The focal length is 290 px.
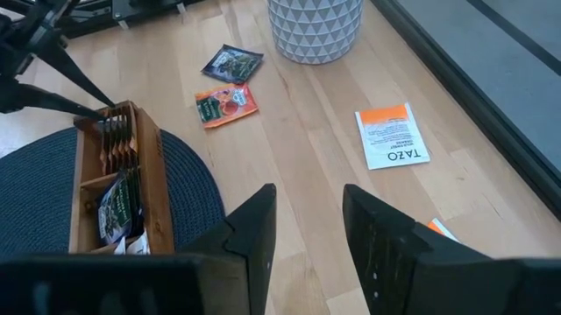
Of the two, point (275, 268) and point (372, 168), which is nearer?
point (275, 268)

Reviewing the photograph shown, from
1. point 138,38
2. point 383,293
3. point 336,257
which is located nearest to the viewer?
point 383,293

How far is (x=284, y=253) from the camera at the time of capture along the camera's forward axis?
28.8 cm

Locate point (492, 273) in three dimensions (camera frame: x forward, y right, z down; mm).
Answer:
(41, 31, 17)

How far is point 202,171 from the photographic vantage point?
34.3cm

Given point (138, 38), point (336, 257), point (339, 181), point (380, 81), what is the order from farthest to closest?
point (138, 38)
point (380, 81)
point (339, 181)
point (336, 257)

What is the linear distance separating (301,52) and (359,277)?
360 millimetres

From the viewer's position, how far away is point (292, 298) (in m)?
0.267

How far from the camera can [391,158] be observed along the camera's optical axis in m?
0.327

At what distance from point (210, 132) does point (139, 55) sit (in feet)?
0.715

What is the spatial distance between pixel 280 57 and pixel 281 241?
0.276 meters

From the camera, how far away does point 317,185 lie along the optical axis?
0.322 meters

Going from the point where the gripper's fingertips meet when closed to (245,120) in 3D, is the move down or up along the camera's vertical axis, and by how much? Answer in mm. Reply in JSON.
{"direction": "up", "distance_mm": 68}

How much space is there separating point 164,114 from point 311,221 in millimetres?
255

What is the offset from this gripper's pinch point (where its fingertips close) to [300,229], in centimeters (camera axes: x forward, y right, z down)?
(19.0, 1.0, 5.7)

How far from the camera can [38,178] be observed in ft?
1.187

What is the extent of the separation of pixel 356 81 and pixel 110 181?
326 millimetres

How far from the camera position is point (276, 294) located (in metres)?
0.270

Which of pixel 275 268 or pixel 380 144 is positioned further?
pixel 380 144

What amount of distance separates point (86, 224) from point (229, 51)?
308mm

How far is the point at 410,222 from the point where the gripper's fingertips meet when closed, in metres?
0.041

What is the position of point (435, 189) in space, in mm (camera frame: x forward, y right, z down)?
(305, 167, 35)

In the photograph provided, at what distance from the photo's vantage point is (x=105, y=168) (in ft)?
1.040

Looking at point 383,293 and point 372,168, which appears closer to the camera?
point 383,293

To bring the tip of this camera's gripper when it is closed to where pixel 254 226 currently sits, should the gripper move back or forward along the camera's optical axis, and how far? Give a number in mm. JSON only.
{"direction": "back", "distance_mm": 35}

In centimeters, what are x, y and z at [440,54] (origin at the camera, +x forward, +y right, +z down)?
(37.9, 21.4, -13.8)

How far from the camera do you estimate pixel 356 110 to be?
0.368 meters
